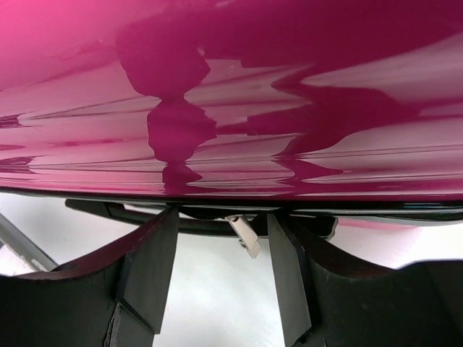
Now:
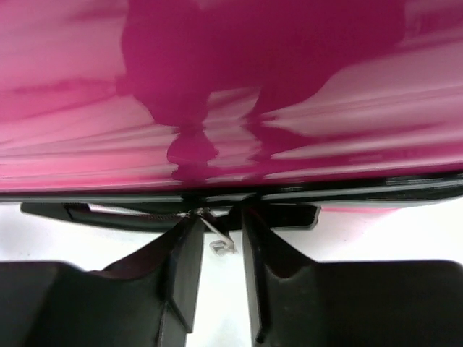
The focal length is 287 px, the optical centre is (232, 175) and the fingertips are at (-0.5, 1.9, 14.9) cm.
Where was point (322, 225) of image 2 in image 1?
[339, 237]
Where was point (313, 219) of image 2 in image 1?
[331, 231]
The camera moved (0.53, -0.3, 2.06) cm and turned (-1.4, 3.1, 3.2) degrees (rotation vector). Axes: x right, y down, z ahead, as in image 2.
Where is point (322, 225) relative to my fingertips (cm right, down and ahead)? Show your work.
In image 1: (339, 237)
Lens distortion: small
With the camera's turn undone = (339, 237) rotated by (1.4, -3.1, -3.2) degrees = (324, 223)
Parallax in x = 324 − 322 = 2 px, too small to triangulate
Depth ≈ 21.6 cm
Right of the camera = (x − centre x) × depth ÷ focal length = (322 − 232) × 21.6 ÷ 287 = 6.8 cm
Down from the camera = (y − centre y) × depth ÷ focal length = (225 − 175) × 21.6 ÷ 287 = 3.8 cm
From the fingertips = (right, down, depth) − fingertips = (6.8, 3.8, 21.6) − (-0.5, 1.9, 14.9) = (7.3, 1.9, 6.7) cm
Would closing now pinch that exact spot? no
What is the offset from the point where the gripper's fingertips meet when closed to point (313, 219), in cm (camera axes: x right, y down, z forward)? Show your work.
In image 1: (331, 231)
Lens distortion: small
With the camera's turn undone = (331, 231) rotated by (1.4, -3.1, -3.2) degrees = (316, 218)
Parallax in x = 316 − 313 = 3 px, too small to triangulate
Depth ≈ 14.8 cm
Right of the camera = (x − centre x) × depth ÷ focal length = (313 − 232) × 14.8 ÷ 287 = 4.2 cm
Down from the camera = (y − centre y) × depth ÷ focal length = (219 − 175) × 14.8 ÷ 287 = 2.3 cm
From the fingertips = (right, down, depth) − fingertips = (4.2, 2.3, 14.8) − (-0.5, 1.9, 14.9) = (4.7, 0.4, -0.1) cm
Would closing now pinch that exact spot? maybe
